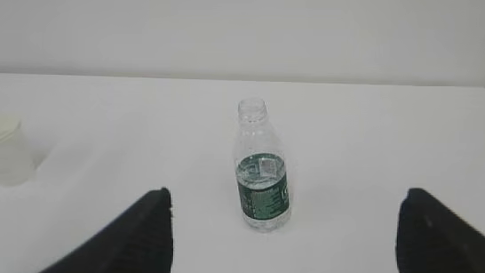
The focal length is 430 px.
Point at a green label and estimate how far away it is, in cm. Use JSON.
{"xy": [263, 204], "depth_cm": 49.9}
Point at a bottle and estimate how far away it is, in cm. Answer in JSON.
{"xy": [258, 155], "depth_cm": 47.7}
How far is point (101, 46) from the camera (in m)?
0.82
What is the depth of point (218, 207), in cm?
56.6
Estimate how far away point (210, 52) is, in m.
0.79
